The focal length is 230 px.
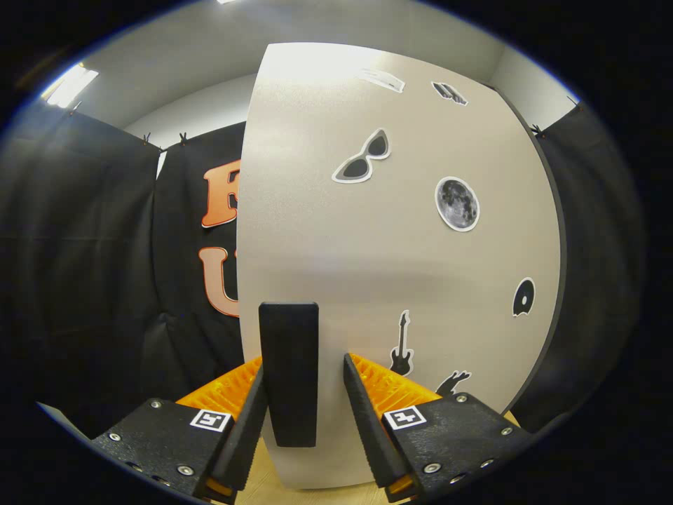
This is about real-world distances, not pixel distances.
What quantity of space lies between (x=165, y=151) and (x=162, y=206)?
0.44 meters

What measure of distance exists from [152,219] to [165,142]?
626 mm

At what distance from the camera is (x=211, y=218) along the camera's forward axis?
0.84m

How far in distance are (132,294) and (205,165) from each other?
759 mm

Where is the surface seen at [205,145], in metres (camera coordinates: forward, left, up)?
(0.889, 0.624, 0.624)

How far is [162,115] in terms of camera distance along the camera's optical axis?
3.333 feet

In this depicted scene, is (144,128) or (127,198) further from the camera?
(144,128)

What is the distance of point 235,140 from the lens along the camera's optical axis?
2.789ft

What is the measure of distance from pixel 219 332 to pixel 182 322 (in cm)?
20.4

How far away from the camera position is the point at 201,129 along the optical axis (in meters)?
0.92

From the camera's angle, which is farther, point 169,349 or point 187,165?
point 187,165

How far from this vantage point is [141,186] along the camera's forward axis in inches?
31.17

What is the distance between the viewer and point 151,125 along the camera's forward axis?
1.01m

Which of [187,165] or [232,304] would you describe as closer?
[232,304]

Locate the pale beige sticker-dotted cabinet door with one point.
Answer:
(387,280)

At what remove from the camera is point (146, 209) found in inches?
32.27

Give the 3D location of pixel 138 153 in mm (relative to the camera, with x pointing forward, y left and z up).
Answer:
(750, 1002, 621)

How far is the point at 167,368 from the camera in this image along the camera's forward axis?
706 millimetres
